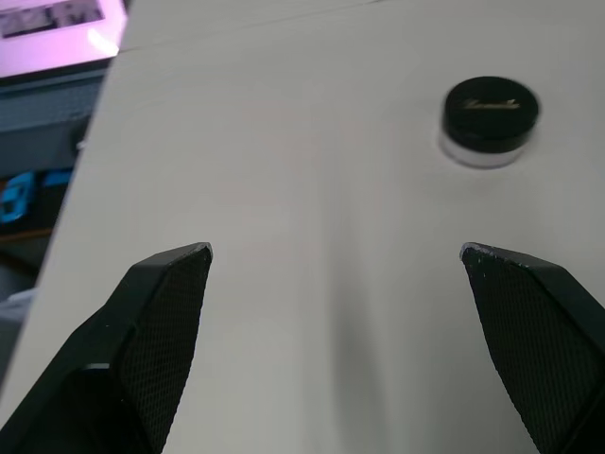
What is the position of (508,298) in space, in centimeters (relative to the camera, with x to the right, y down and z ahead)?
(4.4, 1.6, 7.9)

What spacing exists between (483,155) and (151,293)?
20.0 cm

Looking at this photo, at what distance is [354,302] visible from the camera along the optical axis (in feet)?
0.61

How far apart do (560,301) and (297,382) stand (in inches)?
5.12

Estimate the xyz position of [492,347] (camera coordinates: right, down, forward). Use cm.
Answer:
(4.4, 2.8, 8.4)

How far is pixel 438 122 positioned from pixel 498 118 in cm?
4.2

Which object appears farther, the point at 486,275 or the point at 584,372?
the point at 486,275

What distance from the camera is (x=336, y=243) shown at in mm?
208

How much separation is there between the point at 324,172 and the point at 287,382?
0.13m

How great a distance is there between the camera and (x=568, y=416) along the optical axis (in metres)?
0.06

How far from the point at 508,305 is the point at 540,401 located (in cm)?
1.9

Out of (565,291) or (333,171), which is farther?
(333,171)

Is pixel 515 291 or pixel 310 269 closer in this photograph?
pixel 515 291

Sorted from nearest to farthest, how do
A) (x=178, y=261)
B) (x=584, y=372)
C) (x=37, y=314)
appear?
(x=584, y=372)
(x=178, y=261)
(x=37, y=314)

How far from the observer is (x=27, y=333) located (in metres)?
0.22

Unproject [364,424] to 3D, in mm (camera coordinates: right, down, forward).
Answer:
(26, 84, 156)

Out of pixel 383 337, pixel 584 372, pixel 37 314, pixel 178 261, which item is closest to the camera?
pixel 584 372

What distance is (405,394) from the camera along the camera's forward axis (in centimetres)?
15.4

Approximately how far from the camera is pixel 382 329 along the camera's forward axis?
0.17 meters

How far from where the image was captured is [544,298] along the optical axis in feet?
0.22

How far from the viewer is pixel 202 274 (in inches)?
3.70

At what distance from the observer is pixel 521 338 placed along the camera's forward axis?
7.4 centimetres

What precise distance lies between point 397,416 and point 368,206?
110mm
